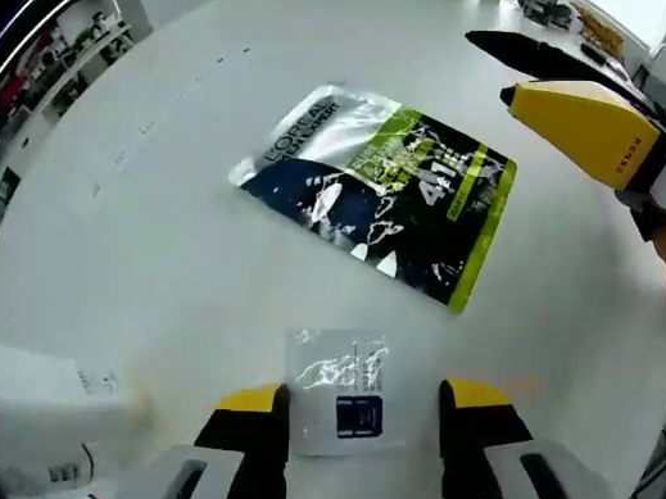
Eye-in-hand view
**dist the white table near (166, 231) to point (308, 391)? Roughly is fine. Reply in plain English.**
The straight-line distance between the white table near (166, 231) and point (308, 391) is 14 cm.

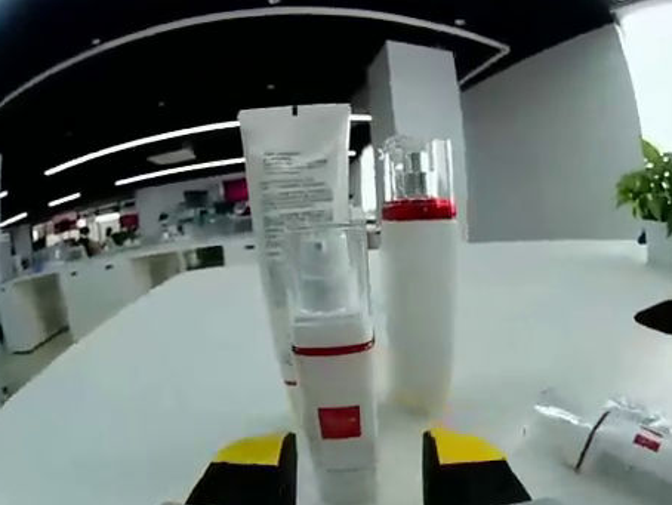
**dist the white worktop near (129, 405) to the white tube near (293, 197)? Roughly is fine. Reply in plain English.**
The straight-line distance between the white worktop near (129, 405) and the white tube near (293, 197) is 21 cm.

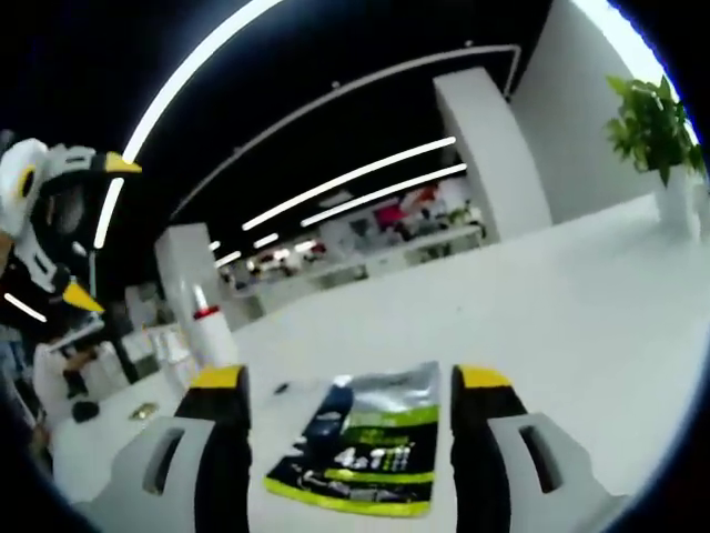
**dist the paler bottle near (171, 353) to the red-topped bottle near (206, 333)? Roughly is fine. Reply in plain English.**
The straight-line distance between the paler bottle near (171, 353) and the red-topped bottle near (206, 333) is 6 cm.

